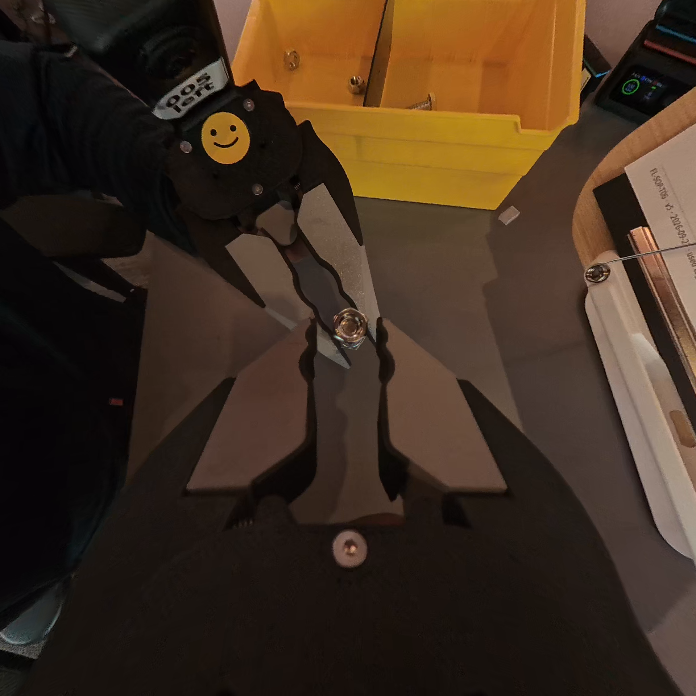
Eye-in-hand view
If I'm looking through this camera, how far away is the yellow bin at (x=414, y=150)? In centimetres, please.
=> 23.2 centimeters
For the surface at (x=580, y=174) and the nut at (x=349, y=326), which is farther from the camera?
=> The surface at (x=580, y=174)
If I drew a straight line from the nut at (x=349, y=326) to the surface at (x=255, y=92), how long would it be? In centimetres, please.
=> 13.4 centimeters
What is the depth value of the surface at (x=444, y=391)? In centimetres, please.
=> 9.0 centimeters
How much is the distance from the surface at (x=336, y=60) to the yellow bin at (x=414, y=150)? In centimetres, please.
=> 22.4 centimeters
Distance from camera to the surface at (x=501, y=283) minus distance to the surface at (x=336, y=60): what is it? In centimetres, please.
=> -7.1 centimeters
